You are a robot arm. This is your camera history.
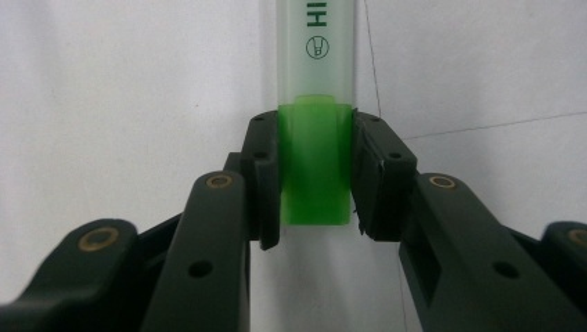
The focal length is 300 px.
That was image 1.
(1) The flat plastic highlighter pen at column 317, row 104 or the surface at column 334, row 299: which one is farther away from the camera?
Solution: the surface at column 334, row 299
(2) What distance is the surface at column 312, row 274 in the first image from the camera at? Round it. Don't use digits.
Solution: eleven centimetres
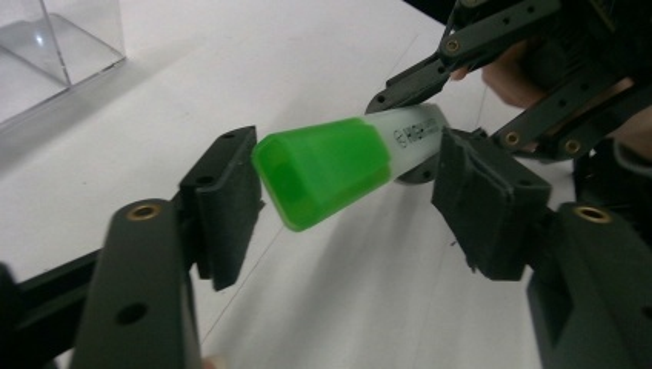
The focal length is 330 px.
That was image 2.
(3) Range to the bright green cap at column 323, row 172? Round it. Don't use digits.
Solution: nine centimetres
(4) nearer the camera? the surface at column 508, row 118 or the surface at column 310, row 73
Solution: the surface at column 310, row 73
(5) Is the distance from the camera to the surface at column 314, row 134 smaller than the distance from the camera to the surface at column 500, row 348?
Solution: yep
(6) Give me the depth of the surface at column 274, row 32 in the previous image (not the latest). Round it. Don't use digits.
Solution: eleven centimetres
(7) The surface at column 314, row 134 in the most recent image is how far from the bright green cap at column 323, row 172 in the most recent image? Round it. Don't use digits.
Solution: one centimetre
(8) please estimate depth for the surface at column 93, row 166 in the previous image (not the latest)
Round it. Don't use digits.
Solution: eleven centimetres
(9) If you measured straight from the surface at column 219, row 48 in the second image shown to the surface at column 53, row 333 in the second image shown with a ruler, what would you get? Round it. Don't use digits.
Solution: twenty-three centimetres
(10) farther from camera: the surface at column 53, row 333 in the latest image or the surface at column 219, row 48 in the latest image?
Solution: the surface at column 219, row 48 in the latest image
